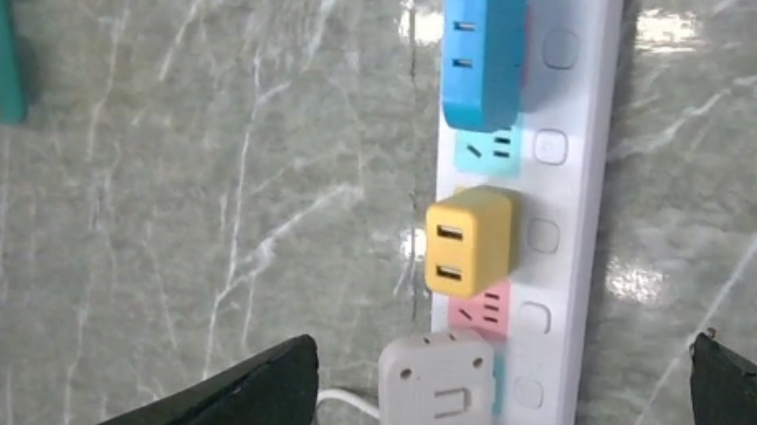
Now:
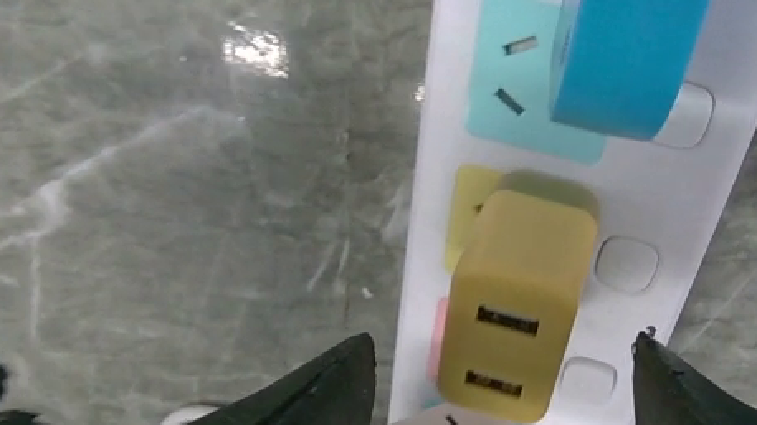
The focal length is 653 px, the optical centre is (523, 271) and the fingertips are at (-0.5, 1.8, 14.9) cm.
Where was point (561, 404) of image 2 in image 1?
[521, 337]
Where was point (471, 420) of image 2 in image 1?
[463, 336]
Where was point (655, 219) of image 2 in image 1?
[553, 206]
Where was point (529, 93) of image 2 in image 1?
[483, 145]
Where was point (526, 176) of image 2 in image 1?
[483, 187]
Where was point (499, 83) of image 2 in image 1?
[468, 142]
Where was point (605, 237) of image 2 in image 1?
[529, 219]
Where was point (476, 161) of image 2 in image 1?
[461, 184]
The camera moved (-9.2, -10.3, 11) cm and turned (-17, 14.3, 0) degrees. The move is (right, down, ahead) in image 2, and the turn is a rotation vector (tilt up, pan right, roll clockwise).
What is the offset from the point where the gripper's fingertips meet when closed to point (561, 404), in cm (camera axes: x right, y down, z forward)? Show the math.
Same point in image 1: (521, 337)
Lens distortion: small
Without the rotation = (521, 337) rotated by (17, -14.3, 0) degrees = (352, 139)
Parallax in y = 139 - 404 = -265 px
Pixels from centre = 139 - 271 = -132 px
Depth = (focal length * move down - pixels from centre * move ahead) / parallax = (653 * (-10.3) - (-132) * 11) / (-265) = (-6725.9 - (-1452)) / (-265) = -5273.9 / (-265) = 19.9 cm
Right of the camera = (x - centre x) * depth / focal length = (561 - 523) * 19.9 / 653 = 1.2 cm
Down from the camera = (y - centre y) * depth / focal length = (404 - 271) * 19.9 / 653 = 4.1 cm
From the fingertips = (right, down, depth) - fingertips = (1.2, 4.1, 19.9) - (-0.5, 1.8, 14.9) = (1.7, 2.3, 5.0) cm
Between the fingers? no
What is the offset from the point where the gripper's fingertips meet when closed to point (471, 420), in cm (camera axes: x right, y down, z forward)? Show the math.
Same point in image 1: (463, 336)
Lens distortion: small
Without the rotation = (463, 336) rotated by (17, -14.3, 0) degrees = (288, 137)
Parallax in y = 137 - 420 = -283 px
Pixels from centre = 137 - 271 = -134 px
Depth = (focal length * move down - pixels from centre * move ahead) / parallax = (653 * (-10.3) - (-134) * 11) / (-283) = (-6725.9 - (-1474)) / (-283) = -5251.9 / (-283) = 18.6 cm
Right of the camera = (x - centre x) * depth / focal length = (471 - 523) * 18.6 / 653 = -1.5 cm
Down from the camera = (y - centre y) * depth / focal length = (420 - 271) * 18.6 / 653 = 4.2 cm
From the fingertips = (right, down, depth) - fingertips = (-1.5, 4.2, 18.6) - (-0.5, 1.8, 14.9) = (-1.0, 2.4, 3.7) cm
Between the fingers? no
